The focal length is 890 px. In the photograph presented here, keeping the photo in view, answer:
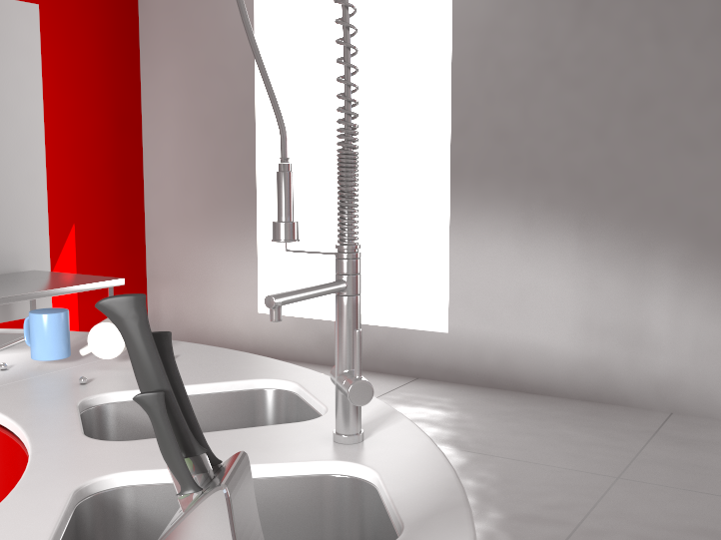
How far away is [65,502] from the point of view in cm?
115

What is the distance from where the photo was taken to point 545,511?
10.9 feet

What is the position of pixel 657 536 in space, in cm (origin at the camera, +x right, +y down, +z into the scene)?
(105, 94, 311)

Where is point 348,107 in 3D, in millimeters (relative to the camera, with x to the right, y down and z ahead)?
(-19, -245, 1335)

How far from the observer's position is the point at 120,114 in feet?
20.1

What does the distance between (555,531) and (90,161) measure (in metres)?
4.08

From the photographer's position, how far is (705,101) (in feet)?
14.4

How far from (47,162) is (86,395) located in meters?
4.31

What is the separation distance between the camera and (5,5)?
4.95 meters

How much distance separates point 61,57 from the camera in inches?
223

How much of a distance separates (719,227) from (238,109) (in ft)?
10.2

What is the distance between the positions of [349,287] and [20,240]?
13.9 feet

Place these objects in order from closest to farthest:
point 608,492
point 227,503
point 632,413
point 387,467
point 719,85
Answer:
point 227,503, point 387,467, point 608,492, point 719,85, point 632,413

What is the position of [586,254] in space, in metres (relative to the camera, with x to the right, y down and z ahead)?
(1.23, -0.09, 4.77)

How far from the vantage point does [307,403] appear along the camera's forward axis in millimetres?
1693

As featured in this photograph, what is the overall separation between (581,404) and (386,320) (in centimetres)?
141

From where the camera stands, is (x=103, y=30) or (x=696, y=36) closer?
(x=696, y=36)

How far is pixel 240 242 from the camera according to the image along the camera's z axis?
5.97m

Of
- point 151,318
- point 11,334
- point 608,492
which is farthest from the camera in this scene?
point 151,318

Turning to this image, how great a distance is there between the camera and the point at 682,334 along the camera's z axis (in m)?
4.55

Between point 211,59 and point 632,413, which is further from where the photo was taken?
point 211,59

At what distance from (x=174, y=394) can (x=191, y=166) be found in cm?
552

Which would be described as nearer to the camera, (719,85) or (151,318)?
(719,85)
